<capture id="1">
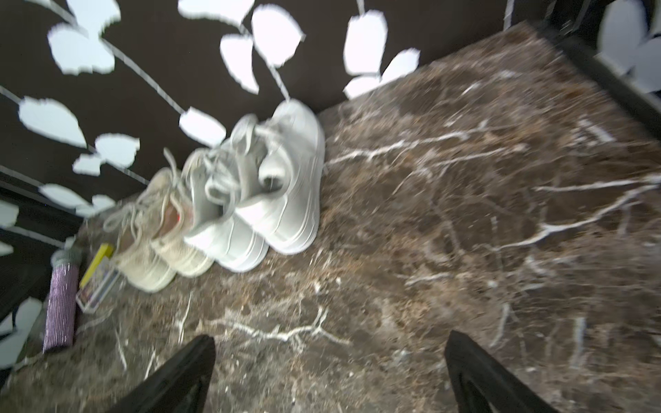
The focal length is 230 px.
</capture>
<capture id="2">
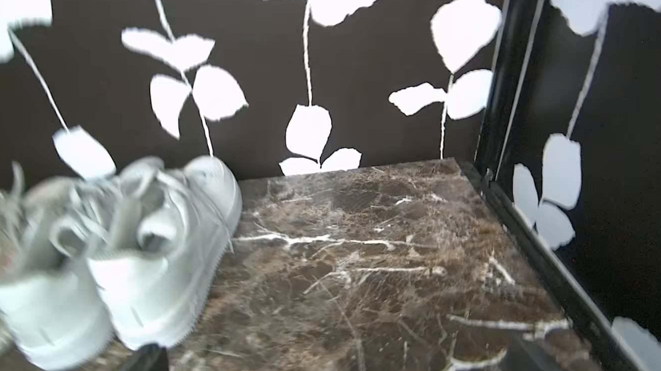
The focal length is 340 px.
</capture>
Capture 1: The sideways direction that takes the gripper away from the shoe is right.
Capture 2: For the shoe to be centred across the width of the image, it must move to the right.
